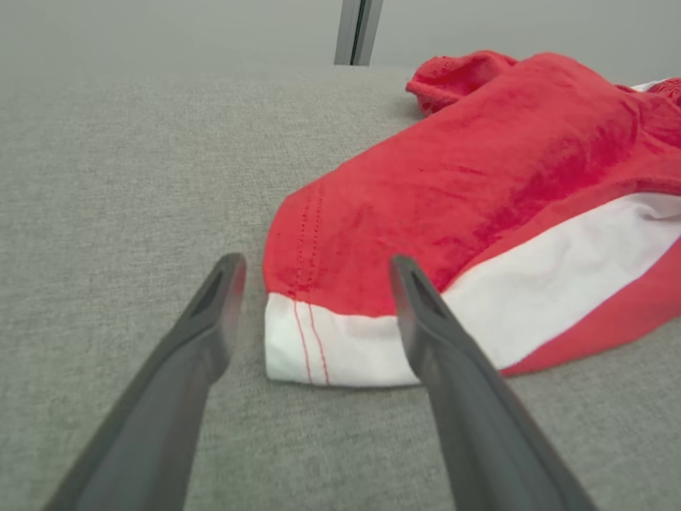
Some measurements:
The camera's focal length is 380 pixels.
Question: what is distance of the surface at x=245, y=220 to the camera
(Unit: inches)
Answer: 6.4

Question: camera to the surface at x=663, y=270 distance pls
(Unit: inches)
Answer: 6.6

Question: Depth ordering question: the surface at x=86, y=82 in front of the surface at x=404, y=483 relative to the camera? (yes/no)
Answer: No

